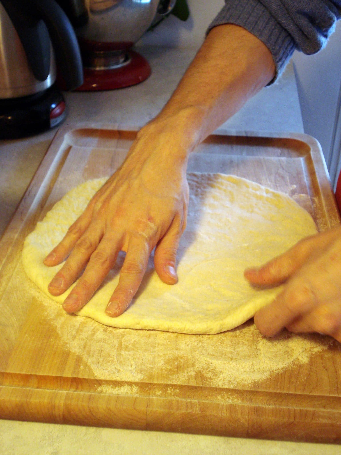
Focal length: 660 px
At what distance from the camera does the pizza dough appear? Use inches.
About 23.3 inches.
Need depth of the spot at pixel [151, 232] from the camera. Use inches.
Depth: 21.7 inches.
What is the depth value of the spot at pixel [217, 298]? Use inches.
Depth: 21.8 inches.
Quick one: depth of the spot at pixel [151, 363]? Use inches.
Around 19.9 inches.
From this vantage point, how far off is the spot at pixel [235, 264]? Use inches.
It's 23.0 inches away.
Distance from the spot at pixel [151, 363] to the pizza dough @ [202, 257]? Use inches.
4.9 inches or so.
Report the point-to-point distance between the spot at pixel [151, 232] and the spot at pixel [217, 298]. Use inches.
Roughly 3.1 inches.
